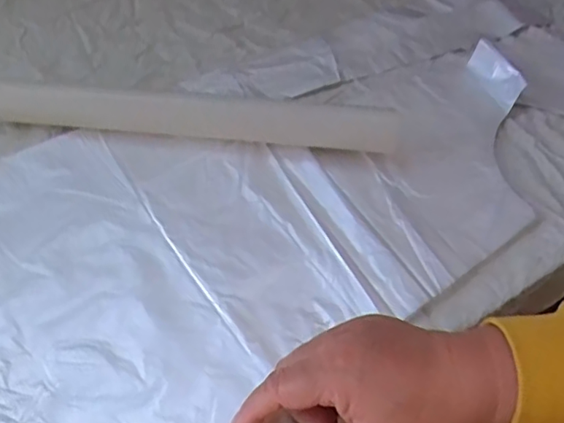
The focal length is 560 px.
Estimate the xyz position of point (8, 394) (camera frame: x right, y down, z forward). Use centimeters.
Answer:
(-17.1, 11.4, 34.3)

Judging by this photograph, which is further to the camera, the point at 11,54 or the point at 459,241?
the point at 11,54

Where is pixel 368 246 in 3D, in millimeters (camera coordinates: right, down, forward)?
(67, 27, 430)

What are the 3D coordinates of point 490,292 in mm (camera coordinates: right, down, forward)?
(156, 60, 418)

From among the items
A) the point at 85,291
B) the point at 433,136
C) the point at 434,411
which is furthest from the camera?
the point at 433,136

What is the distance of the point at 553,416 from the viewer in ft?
0.982

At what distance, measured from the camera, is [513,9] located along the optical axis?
57.9cm

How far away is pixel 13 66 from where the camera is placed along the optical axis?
550mm

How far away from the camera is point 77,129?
49.3 cm

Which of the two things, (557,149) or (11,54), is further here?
(11,54)

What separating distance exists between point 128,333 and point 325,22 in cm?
39.8

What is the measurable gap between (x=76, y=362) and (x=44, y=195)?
154mm

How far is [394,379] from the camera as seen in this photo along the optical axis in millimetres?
300

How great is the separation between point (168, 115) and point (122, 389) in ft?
0.784

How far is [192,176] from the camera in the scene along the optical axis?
1.527 ft

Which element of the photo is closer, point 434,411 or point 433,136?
point 434,411

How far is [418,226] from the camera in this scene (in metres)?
0.448

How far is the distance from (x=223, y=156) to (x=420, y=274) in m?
0.192

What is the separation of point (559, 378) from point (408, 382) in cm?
8.0

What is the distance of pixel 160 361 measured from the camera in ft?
1.205

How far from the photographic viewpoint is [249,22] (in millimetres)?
612

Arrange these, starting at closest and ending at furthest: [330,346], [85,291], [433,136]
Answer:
[330,346] < [85,291] < [433,136]

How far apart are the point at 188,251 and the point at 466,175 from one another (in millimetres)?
248
